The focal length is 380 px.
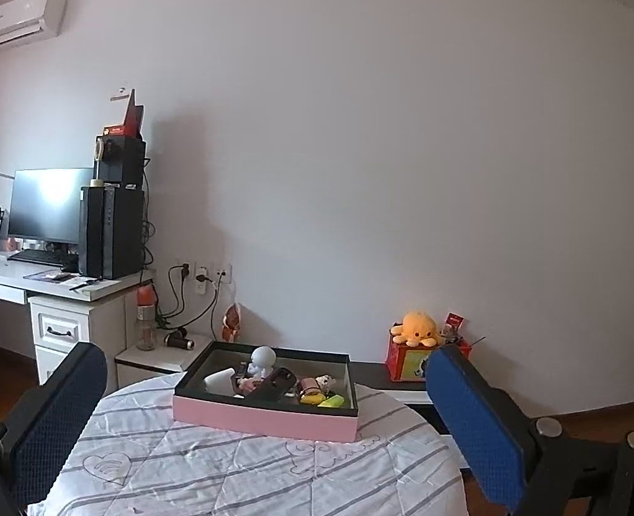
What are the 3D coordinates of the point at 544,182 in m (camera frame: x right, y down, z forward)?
(1.129, -0.347, 1.616)

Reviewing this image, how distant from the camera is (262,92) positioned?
1.594m

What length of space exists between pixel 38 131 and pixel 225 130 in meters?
1.126

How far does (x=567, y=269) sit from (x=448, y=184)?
2.599 feet

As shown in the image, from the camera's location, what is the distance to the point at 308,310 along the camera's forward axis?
1.672 meters

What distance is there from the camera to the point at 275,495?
1.290ft

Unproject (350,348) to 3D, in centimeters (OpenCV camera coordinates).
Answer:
(15.4, 40.2, 168.6)

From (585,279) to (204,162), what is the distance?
1995 mm

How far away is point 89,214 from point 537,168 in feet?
6.585

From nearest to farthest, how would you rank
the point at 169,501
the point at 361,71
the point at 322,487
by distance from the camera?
the point at 169,501, the point at 322,487, the point at 361,71

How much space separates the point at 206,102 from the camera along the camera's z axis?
1599 mm

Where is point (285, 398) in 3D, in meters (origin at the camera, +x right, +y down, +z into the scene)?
(-0.050, 0.247, 0.642)

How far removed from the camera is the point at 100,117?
1607 mm

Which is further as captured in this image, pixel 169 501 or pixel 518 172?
pixel 518 172

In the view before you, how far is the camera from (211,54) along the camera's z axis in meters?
1.580

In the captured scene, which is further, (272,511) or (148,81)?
(148,81)

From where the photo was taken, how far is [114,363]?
1.303m

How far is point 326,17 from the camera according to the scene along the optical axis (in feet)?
5.124

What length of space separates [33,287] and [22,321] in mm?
926

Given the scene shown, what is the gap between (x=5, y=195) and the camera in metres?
1.650

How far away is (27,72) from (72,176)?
92.2 cm

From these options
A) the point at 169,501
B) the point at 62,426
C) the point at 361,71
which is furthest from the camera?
the point at 361,71

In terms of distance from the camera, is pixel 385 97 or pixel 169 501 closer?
pixel 169 501
